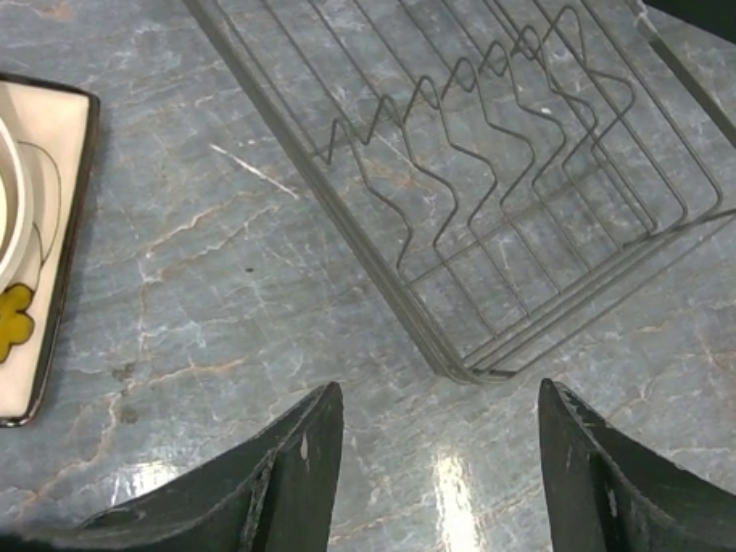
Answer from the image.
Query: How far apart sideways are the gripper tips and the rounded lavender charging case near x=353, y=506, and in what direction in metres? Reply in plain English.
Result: I can't find the rounded lavender charging case in this picture.
